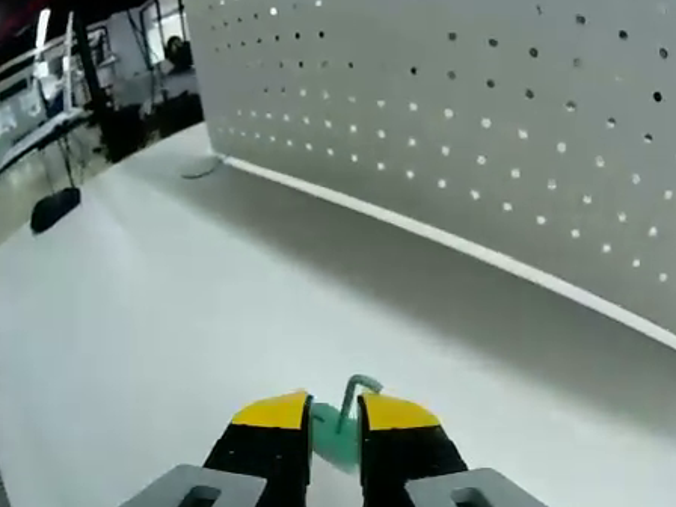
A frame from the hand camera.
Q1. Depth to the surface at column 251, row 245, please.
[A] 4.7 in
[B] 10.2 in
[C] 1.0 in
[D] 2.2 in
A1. [B] 10.2 in

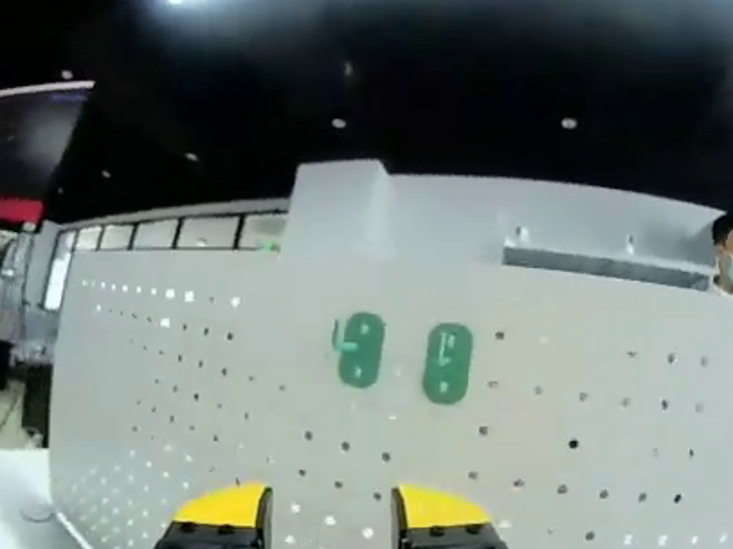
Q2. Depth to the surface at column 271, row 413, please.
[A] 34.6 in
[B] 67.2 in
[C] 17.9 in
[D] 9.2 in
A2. [D] 9.2 in

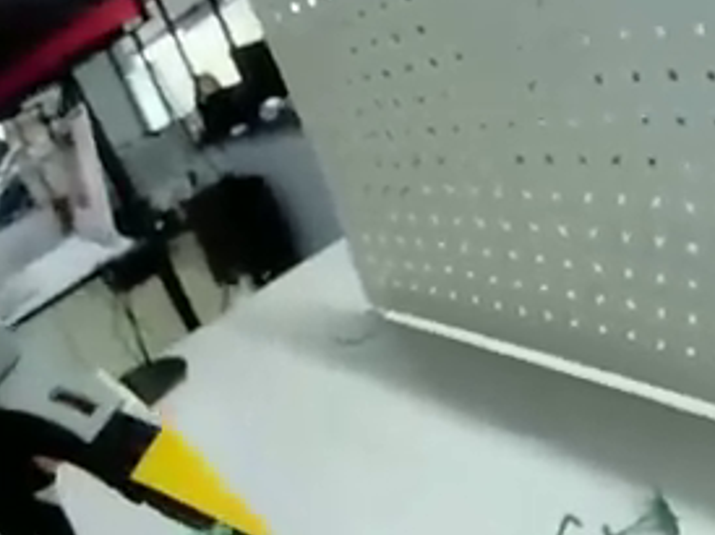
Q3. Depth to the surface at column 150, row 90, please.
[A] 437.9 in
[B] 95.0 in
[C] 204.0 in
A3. [C] 204.0 in

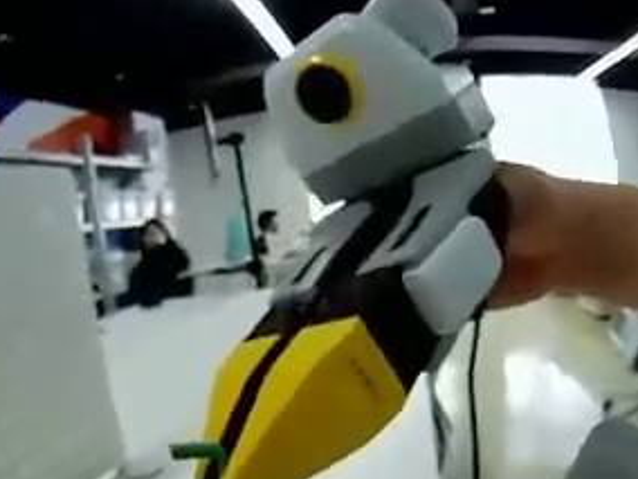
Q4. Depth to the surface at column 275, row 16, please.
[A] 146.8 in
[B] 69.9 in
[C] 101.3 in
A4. [A] 146.8 in

